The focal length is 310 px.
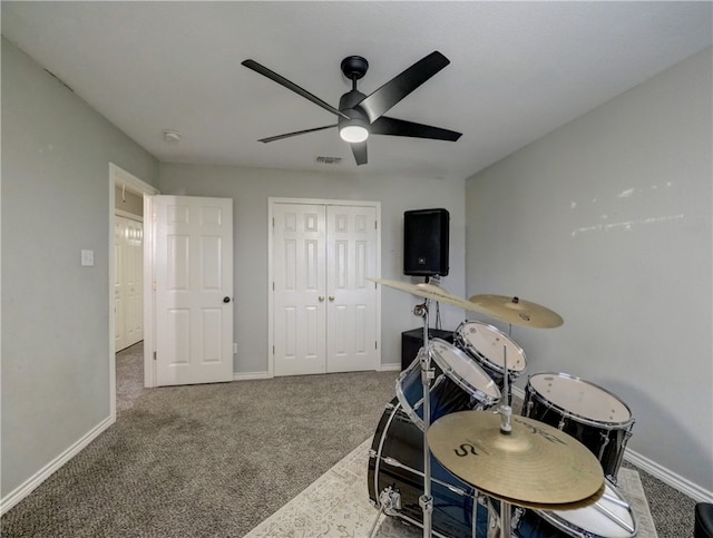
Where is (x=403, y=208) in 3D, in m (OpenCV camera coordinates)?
(0.59, -0.75, 3.83)

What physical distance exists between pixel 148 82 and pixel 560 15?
2.30m

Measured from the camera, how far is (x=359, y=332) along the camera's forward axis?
12.2 feet

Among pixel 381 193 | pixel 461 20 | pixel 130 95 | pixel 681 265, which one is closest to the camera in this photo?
pixel 461 20

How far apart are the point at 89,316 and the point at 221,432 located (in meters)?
1.25

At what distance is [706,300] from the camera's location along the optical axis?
5.38 ft

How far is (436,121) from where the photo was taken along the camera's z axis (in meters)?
2.41

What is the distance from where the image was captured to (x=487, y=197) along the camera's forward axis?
3.50m

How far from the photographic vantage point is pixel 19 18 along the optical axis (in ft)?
4.74

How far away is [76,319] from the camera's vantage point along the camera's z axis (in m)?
2.05

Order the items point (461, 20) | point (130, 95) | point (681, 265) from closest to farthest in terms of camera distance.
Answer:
point (461, 20) → point (681, 265) → point (130, 95)

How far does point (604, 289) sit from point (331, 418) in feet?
7.40

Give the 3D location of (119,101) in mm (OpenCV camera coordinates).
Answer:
(-1653, -1167, 2148)

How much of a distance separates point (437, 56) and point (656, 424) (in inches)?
94.5

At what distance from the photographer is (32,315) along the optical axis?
1719mm

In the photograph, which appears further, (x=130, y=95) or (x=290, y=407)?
(x=290, y=407)

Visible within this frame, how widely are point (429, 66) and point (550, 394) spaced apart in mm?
1654

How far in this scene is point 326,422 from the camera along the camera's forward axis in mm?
2447

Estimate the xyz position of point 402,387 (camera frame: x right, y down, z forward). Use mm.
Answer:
(201, 514, 1340)

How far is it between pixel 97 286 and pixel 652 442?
3834 mm

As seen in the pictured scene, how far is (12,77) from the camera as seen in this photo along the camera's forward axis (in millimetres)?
1603

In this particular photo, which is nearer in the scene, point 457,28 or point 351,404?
point 457,28
